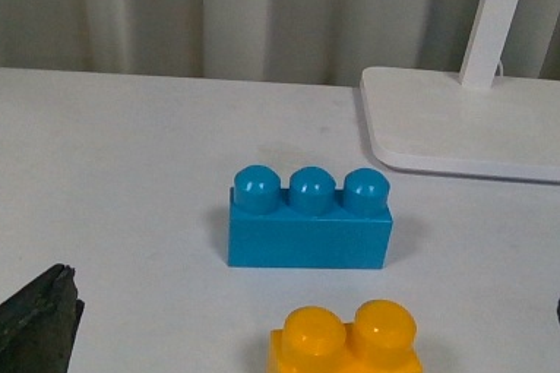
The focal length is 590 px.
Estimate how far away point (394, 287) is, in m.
0.349
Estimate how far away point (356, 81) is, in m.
0.652
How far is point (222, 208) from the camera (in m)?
0.405
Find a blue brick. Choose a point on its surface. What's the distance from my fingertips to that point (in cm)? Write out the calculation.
Where the fingertips would meet: pixel (317, 285), depth ~ 10.2 cm
Blue brick: pixel (312, 223), depth ~ 33.7 cm
Ahead = object depth - fingertip depth = 33.7 - 10.2 = 23.5 cm
Right of the fingertips ~ 2.1 cm
Down from the fingertips ~ 0.7 cm
Straight-line distance = sqrt(ahead**2 + right**2 + down**2) = sqrt(23.5**2 + 2.1**2 + 0.7**2) = 23.6 cm
